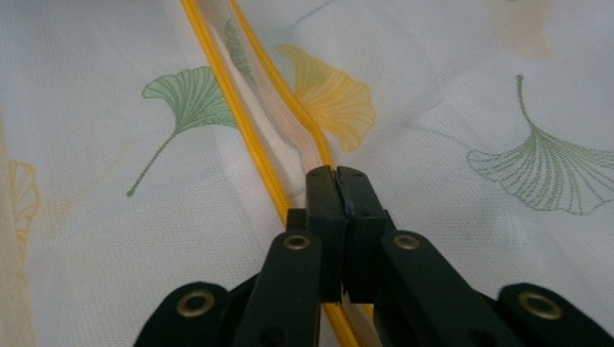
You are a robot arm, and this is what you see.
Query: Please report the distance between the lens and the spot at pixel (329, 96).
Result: The spot at pixel (329, 96) sits about 128 millimeters away.
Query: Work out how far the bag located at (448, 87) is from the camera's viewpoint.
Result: Roughly 130 millimeters from the viewpoint.
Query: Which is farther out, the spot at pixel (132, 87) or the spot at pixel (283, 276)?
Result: The spot at pixel (132, 87) is further away.
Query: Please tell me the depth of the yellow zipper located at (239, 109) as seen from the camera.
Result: It's roughly 124 millimeters from the lens.
